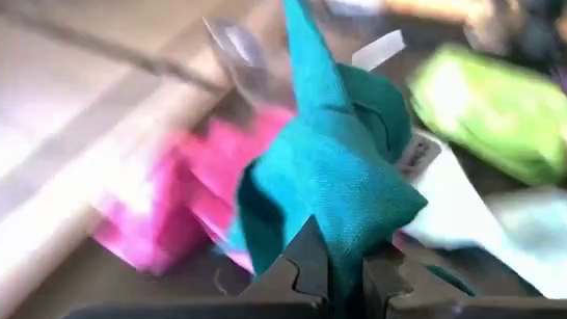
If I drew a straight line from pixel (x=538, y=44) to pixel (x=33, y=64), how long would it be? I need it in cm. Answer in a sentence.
From pixel (x=538, y=44) to pixel (x=33, y=64) it is 277.0 cm.
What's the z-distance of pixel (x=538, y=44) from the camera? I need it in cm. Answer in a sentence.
Seen from the camera, pixel (x=538, y=44) lies at a depth of 44.1 cm.
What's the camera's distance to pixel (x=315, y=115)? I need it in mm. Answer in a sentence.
The camera is separated from pixel (x=315, y=115) by 111 mm.
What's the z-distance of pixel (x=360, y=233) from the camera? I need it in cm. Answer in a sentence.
Along the camera's viewing axis, pixel (x=360, y=233) is 7.9 cm out.
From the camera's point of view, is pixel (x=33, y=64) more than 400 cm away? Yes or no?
No.
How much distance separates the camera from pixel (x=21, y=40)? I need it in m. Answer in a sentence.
The depth of pixel (x=21, y=40) is 2.536 m.
